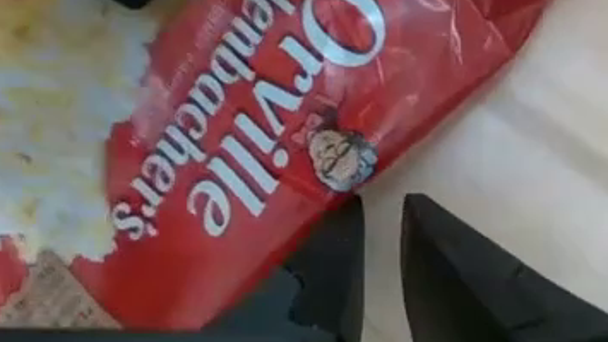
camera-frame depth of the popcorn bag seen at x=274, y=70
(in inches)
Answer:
roughly 4.3 inches
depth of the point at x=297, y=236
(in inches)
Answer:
roughly 4.3 inches
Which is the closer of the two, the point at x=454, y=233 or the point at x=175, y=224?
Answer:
the point at x=454, y=233
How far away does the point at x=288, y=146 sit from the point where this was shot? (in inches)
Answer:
roughly 4.3 inches
